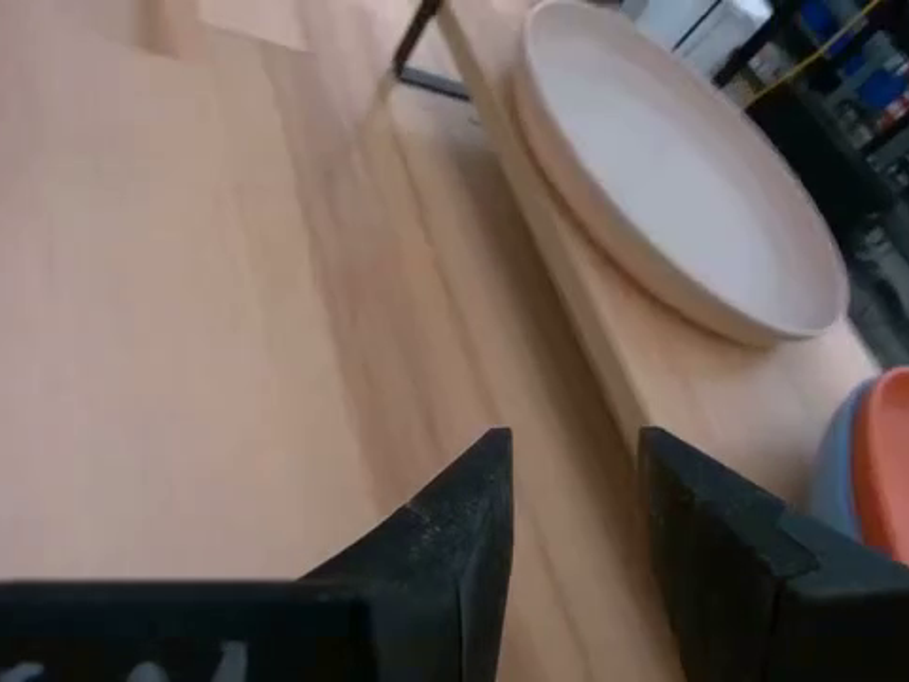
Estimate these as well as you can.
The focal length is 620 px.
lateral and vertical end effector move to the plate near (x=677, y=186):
6.2 centimeters right; 2.3 centimeters up
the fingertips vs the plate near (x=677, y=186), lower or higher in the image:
lower
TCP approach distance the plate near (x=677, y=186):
20.5 centimeters
